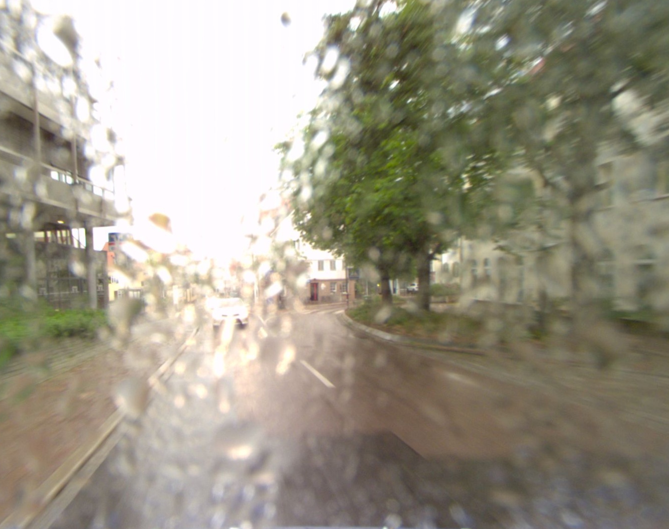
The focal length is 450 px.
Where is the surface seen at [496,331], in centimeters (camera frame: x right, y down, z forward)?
(348, 160, 1141)

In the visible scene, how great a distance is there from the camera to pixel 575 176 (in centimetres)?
1010

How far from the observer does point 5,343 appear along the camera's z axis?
704cm

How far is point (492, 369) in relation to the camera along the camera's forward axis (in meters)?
9.53

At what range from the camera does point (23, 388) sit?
6.83m

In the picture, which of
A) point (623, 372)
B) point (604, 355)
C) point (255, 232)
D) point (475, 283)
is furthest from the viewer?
point (255, 232)

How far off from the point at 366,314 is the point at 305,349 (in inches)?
436

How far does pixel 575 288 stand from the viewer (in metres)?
10.6

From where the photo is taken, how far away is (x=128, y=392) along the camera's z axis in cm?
716

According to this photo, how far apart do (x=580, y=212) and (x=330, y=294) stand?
46640mm

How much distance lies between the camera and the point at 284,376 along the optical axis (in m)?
8.36

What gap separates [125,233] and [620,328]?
66.8ft

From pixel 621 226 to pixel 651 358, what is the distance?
403 inches

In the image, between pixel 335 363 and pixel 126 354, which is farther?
pixel 126 354

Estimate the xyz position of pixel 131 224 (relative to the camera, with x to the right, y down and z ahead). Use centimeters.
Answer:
(-1100, -216, 2265)

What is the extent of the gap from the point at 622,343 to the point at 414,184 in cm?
741

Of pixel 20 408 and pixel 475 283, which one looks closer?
pixel 20 408

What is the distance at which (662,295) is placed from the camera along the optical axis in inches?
658

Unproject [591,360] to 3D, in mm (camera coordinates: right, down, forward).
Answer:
(4567, 1838, 9620)

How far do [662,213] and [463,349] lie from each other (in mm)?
9126

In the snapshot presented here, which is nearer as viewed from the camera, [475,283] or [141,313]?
[141,313]

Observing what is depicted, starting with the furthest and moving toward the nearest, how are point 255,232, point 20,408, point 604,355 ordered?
1. point 255,232
2. point 604,355
3. point 20,408

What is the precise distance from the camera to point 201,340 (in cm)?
1621
